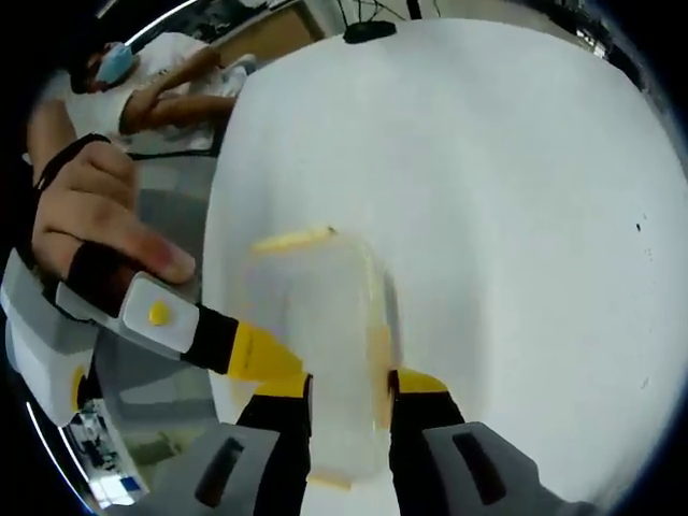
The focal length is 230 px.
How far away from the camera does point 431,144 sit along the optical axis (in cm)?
19.3

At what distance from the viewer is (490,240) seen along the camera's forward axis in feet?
0.536

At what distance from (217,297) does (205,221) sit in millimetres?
129

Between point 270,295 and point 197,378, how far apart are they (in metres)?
0.200

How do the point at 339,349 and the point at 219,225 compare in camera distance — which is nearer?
the point at 339,349

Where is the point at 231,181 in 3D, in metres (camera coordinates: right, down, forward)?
(-0.167, -0.120, 0.280)

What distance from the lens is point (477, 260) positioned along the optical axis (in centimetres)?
16.5

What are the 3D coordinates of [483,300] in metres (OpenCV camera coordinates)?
(0.109, 0.029, 0.159)

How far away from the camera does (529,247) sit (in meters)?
0.150

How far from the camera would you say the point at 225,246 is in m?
0.261

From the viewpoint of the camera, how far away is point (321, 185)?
0.225 m

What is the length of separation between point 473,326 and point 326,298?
0.130 meters

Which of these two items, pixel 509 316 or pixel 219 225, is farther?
pixel 219 225

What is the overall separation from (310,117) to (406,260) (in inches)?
8.84

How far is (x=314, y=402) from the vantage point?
0.628ft

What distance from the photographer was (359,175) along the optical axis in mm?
212

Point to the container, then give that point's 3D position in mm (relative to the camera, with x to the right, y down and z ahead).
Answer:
(324, 344), at (-22, 72, 198)

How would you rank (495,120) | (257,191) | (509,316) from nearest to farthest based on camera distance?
(509,316), (495,120), (257,191)
